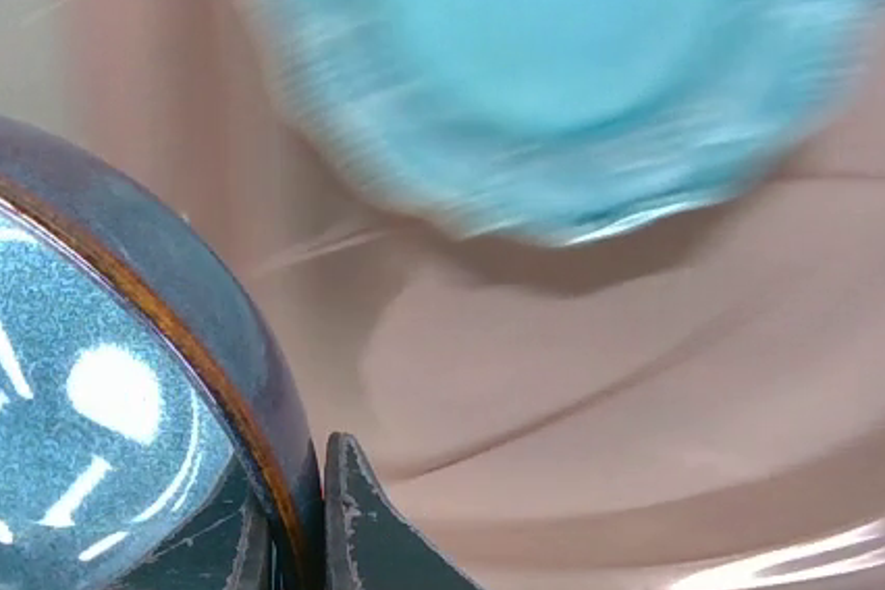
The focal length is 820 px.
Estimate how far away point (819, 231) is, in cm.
31.2
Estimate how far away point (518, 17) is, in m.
0.30
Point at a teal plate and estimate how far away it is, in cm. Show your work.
Location: (543, 38)
Endpoints: (266, 40), (869, 40)
Span in the image = 869 - 266 = 603 px
Real span ~ 23.6 cm
Distance = focal length * real span / span in the image = 820 * 23.6 / 603 = 32.1 cm
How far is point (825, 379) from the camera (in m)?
0.32
